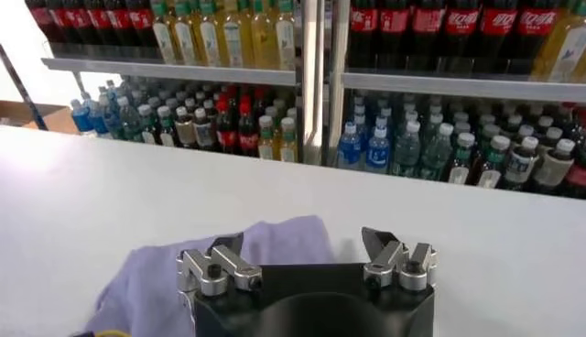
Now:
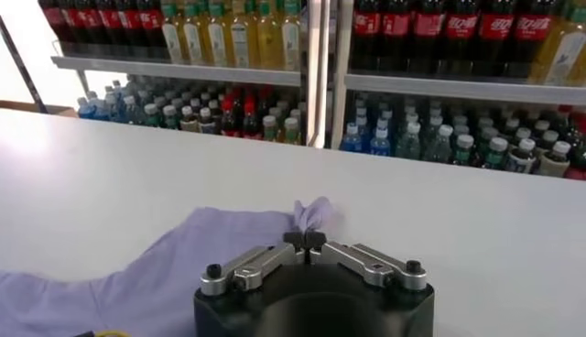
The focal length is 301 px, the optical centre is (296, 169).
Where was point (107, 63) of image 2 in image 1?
[100, 64]
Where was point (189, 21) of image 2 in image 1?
[180, 20]
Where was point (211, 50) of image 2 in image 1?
[204, 50]
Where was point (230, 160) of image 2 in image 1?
[219, 179]
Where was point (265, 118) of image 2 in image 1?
[261, 118]
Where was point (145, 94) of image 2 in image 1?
[138, 95]
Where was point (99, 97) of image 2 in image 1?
[92, 98]
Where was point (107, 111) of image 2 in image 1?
[101, 112]
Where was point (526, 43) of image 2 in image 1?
[530, 39]
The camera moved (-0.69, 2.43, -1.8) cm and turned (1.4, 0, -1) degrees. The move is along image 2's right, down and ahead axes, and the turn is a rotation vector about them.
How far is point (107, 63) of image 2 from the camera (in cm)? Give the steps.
Same point in image 1: (100, 64)
Lens distortion: small
Without the rotation = (100, 64) rotated by (-1.4, 0, 1) degrees = (103, 69)
Parallax in y = 69 - 63 = 6 px, too small to triangulate
Estimated depth ~ 96.1 cm
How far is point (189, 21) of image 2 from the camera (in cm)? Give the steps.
Same point in image 1: (180, 20)
Lens distortion: small
Without the rotation = (180, 20) rotated by (-1.4, 0, 1) degrees = (184, 27)
Parallax in y = 27 - 21 = 6 px, too small to triangulate
Estimated depth ~ 84.3 cm
